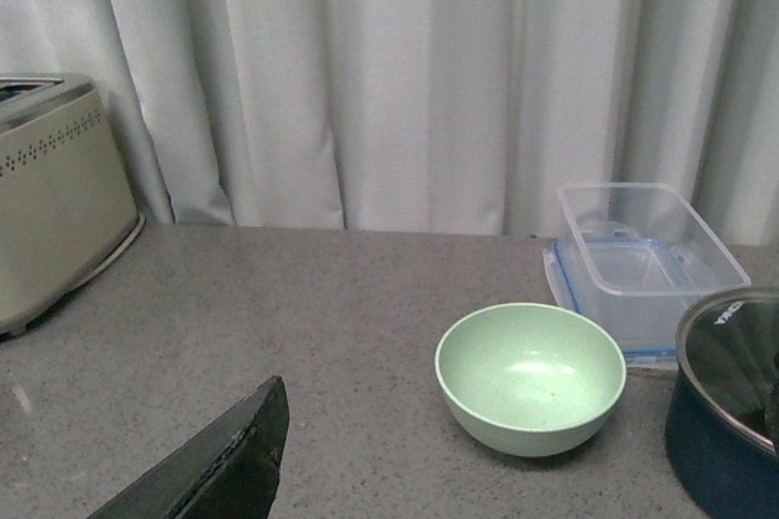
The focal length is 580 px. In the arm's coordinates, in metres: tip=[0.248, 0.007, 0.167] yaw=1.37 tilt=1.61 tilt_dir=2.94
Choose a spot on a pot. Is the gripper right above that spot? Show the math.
Pot: pixel (724, 465)
Going straight down, the gripper lands: below the image
Error right in the image ~ 0.139 m
Error up in the image ~ 0.168 m
Image right, in the arm's axes = (cos(yaw), sin(yaw)) = (cos(1.37), sin(1.37)) = (0.199, 0.980)
Image up, in the arm's axes = (-sin(yaw), cos(yaw)) = (-0.980, 0.199)
Move = error right * image right + error up * image up = 0.139 * (0.199, 0.980) + 0.168 * (-0.980, 0.199) = (-0.137, 0.170) m
New position = tip + move = (0.248, 0.007) + (-0.137, 0.170) = (0.111, 0.177) m
Length of the move = sqrt((-0.137)**2 + 0.170**2) = 0.218 m
Lined up (within 0.02 m)? 0.218 >= 0.02, so no
